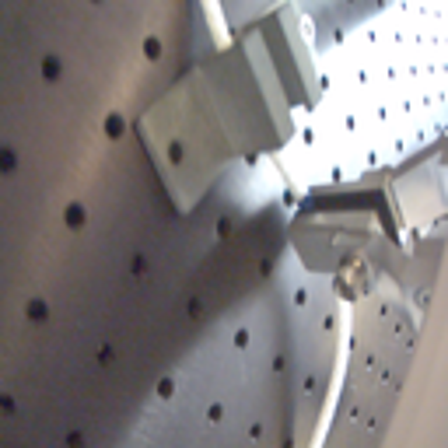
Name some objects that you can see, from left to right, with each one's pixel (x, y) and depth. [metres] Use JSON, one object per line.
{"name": "white cable", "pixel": [222, 43], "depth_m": 0.123}
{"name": "gray metal bracket", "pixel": [236, 103], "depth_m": 0.119}

